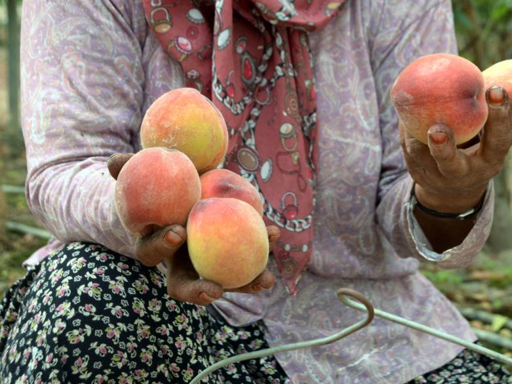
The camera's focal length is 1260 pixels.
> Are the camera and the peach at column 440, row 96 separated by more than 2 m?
No
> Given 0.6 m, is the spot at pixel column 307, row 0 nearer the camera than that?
No
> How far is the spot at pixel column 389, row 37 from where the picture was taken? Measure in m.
Approx. 1.294 m
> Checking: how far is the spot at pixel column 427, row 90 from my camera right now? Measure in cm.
Approx. 100.5 cm
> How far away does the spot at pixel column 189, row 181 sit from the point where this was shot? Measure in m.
Approx. 0.936 m
